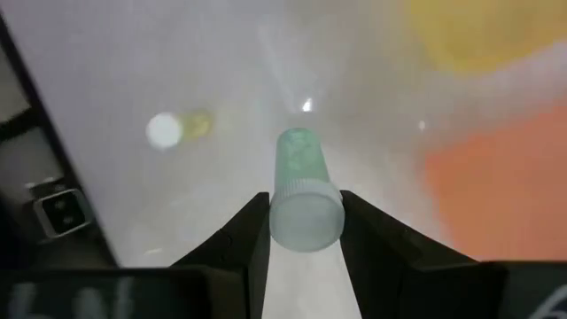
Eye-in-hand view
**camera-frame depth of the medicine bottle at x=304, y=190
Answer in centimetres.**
9.4cm

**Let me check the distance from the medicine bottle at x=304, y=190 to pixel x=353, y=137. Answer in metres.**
0.178m

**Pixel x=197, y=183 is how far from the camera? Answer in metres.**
0.310m

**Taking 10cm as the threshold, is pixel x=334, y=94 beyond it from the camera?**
yes

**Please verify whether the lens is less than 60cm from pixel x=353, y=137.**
yes

